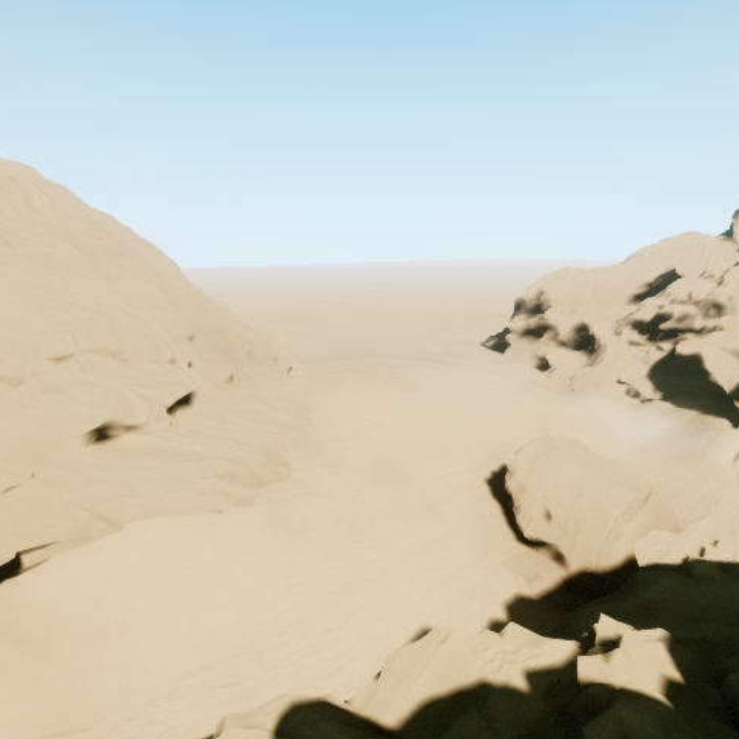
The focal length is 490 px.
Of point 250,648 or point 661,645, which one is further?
point 250,648

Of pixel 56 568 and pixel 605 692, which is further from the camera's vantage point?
pixel 56 568

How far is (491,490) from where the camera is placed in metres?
33.5

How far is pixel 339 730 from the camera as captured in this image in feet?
26.7

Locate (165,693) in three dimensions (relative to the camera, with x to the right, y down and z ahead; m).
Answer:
(-7.54, 11.96, 19.77)

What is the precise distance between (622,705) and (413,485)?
86.6 ft

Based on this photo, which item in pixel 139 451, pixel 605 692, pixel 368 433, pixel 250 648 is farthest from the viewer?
pixel 368 433

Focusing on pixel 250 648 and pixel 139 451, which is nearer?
pixel 250 648

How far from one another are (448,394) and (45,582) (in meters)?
34.1

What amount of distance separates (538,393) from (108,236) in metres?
45.5

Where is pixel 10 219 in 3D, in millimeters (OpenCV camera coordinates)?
(-20344, -8619, 28211)

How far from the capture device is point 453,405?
44.8 m

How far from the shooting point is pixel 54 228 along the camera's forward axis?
29502mm

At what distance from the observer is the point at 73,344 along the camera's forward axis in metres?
24.1

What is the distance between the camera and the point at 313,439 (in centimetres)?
3557

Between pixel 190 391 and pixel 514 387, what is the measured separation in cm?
3903

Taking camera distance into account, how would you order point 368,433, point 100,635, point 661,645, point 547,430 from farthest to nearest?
point 547,430 → point 368,433 → point 100,635 → point 661,645

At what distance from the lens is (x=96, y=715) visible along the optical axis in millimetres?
18712

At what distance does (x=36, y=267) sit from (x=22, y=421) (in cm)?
920

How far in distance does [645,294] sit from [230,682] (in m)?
75.3

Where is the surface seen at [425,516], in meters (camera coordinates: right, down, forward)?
(3.39, 8.58, 29.87)

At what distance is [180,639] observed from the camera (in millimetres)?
21647

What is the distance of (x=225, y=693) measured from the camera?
66.2 ft
